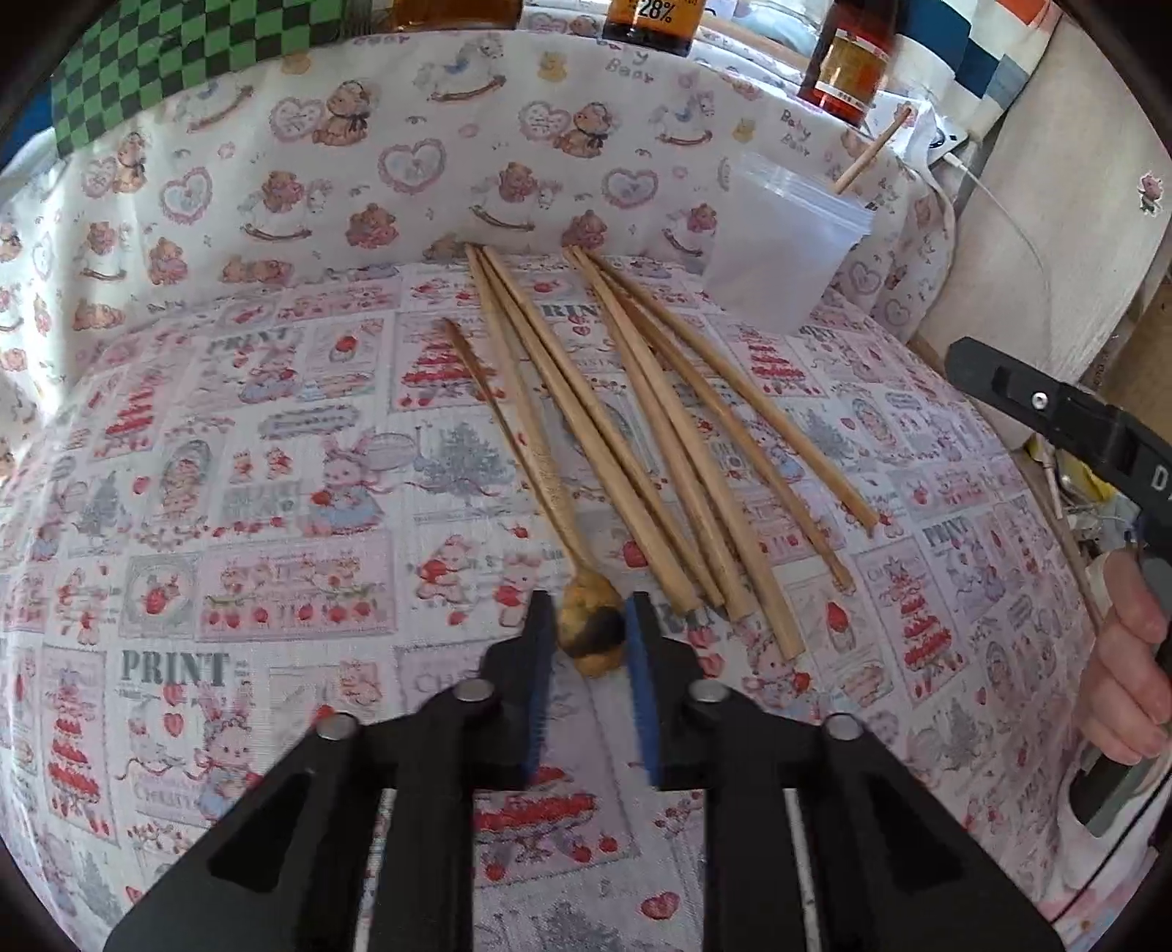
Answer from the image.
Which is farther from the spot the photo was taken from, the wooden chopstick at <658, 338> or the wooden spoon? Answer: The wooden chopstick.
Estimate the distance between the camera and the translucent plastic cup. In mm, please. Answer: 206 millimetres.
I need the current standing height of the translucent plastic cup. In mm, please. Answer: 97 millimetres.
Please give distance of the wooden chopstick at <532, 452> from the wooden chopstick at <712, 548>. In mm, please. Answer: 74 millimetres.
